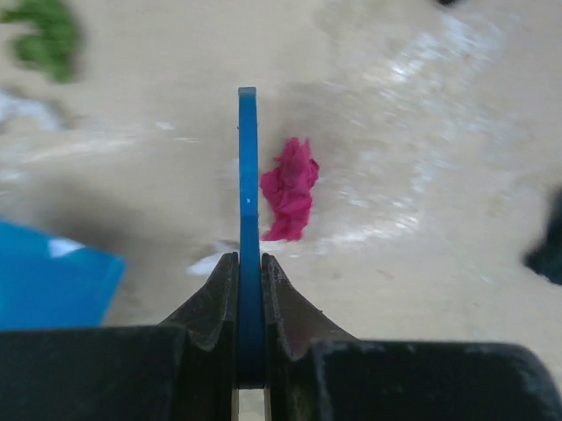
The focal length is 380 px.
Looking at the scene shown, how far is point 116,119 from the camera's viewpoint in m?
0.262

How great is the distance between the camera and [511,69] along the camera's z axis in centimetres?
25.5

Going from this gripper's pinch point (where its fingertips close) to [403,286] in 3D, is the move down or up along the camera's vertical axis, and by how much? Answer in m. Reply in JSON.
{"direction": "down", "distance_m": 0.029}

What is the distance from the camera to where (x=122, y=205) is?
277mm

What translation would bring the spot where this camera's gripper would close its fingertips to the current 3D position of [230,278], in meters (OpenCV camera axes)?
(-0.003, -0.008, -0.033)

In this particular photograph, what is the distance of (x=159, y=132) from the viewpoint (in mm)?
264

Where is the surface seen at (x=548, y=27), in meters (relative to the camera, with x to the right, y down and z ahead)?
(0.166, -0.114, 0.249)

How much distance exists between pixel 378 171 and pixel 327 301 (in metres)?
0.105

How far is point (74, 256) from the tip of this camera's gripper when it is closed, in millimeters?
142

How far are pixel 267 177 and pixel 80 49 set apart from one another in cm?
15.4

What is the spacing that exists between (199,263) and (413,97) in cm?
19.1

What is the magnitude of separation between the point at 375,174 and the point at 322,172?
0.037 m

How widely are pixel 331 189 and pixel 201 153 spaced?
3.76 inches

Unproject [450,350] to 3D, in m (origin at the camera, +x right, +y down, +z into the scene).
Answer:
(0.015, 0.013, 0.035)

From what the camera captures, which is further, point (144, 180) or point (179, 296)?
point (179, 296)

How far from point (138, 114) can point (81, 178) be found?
2.58 inches

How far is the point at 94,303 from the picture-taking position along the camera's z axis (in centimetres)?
23.2

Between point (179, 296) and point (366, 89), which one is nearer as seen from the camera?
point (366, 89)

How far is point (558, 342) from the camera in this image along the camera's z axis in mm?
305

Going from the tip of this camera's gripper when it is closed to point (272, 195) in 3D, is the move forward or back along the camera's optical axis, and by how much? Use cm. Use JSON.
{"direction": "forward", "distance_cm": 11.6}

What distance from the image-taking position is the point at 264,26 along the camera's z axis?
248 millimetres

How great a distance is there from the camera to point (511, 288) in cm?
29.4

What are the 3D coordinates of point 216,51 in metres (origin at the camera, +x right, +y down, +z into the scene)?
(-0.043, -0.106, 0.251)

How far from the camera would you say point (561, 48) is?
0.828 ft
